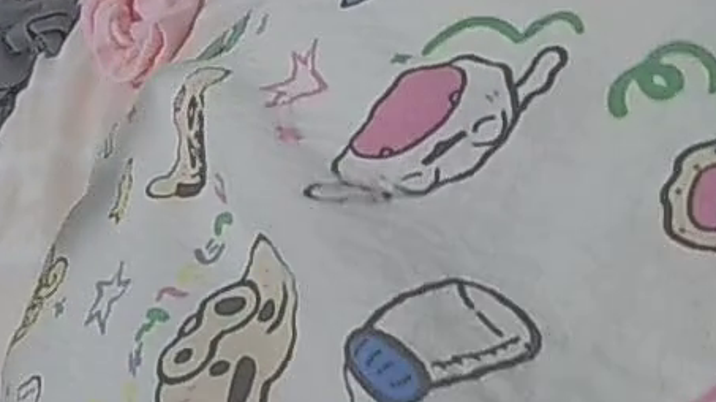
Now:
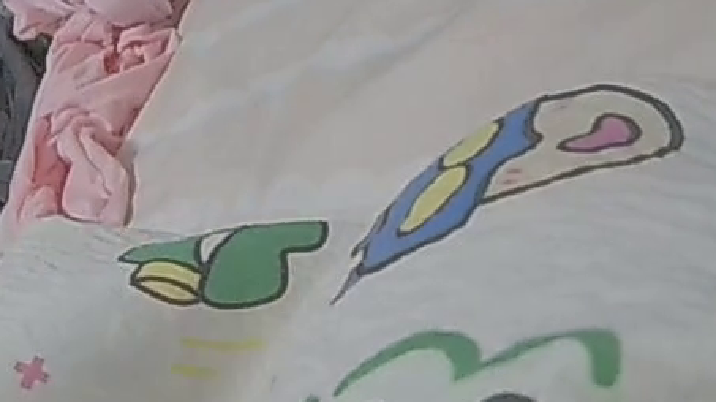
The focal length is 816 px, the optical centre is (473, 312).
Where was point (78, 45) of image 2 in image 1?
out of view
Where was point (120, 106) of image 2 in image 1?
out of view
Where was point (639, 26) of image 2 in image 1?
out of view
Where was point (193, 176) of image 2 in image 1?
out of view
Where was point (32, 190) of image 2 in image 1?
out of view
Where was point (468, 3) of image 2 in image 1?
out of view
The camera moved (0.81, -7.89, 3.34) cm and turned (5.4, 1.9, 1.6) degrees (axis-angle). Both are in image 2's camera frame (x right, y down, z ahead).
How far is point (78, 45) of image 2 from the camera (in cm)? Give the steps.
Match in image 1: out of view, so can't triangulate
Depth by eye ≈ 52.2 cm
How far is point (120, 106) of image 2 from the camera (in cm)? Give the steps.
Match in image 1: out of view, so can't triangulate
Depth by eye ≈ 48.1 cm
